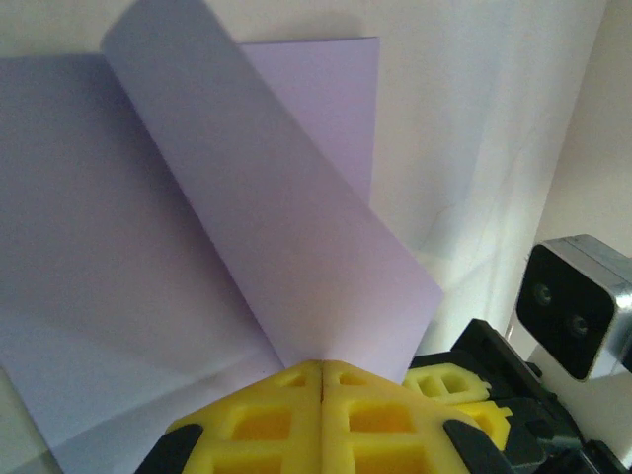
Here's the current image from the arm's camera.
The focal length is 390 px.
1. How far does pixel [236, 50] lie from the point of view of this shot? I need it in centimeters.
about 7.3 cm
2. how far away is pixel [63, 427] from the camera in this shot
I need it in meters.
about 0.069 m
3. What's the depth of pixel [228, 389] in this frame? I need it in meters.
about 0.102 m
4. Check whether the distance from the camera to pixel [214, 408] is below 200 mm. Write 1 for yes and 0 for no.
1
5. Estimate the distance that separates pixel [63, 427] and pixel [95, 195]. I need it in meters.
about 0.042 m
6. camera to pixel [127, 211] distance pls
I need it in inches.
about 2.6 in
